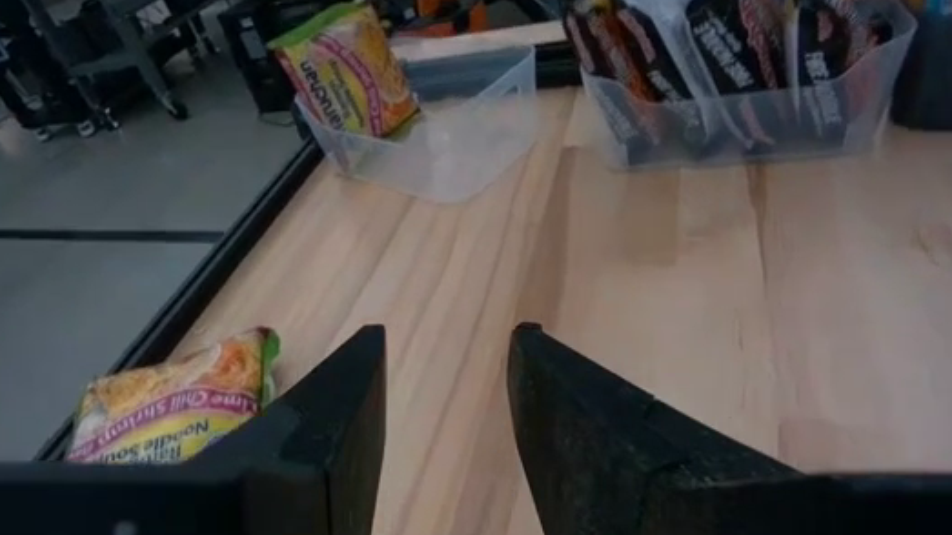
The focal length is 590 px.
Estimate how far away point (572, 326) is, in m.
0.349
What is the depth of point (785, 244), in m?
0.353
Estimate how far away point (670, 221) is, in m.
0.396
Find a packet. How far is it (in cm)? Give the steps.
Position in the image: (335, 57)
Endpoints: (305, 103), (392, 52)
Apparent size = sqrt((392 - 305)**2 + (103 - 52)**2) = 101 px
Real size ~ 9.8 cm
Depth = focal length * real size / apparent size = 590 * 9.8 / 101 = 57.2 cm
